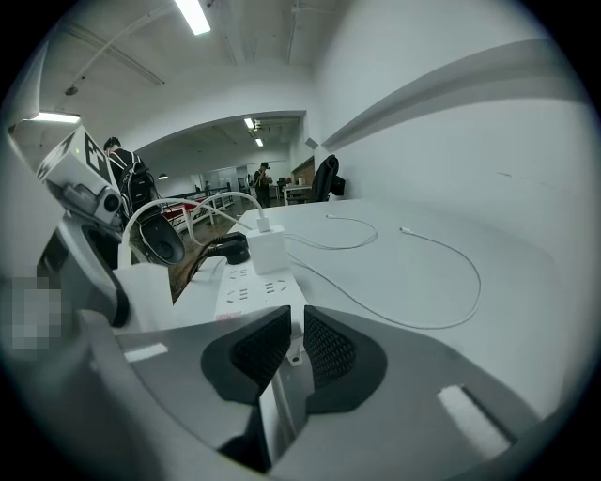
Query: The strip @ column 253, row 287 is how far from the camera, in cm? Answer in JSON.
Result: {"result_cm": 15.1}
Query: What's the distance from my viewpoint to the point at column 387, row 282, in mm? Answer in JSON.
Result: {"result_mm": 176}
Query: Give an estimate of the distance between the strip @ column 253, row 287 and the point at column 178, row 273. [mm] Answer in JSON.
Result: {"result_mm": 2207}
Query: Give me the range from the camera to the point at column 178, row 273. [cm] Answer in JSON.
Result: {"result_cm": 154.7}
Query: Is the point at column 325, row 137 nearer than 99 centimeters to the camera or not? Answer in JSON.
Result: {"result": false}
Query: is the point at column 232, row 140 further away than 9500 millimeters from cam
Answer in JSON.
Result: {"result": false}
